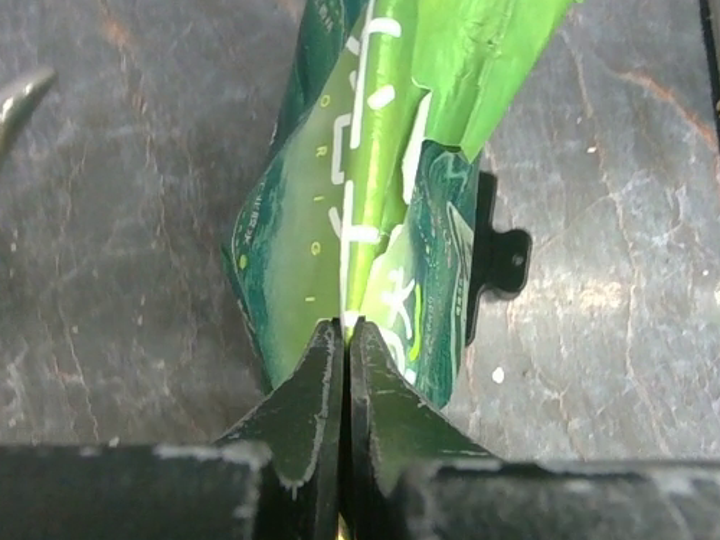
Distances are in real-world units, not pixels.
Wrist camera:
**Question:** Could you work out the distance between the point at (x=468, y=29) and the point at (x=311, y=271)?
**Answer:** approximately 3.7 inches

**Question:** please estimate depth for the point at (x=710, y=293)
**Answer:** approximately 14.5 inches

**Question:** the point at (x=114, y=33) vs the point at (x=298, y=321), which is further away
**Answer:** the point at (x=114, y=33)

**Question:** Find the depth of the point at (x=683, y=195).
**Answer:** approximately 14.9 inches

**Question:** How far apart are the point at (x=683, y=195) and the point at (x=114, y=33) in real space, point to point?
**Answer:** approximately 13.9 inches

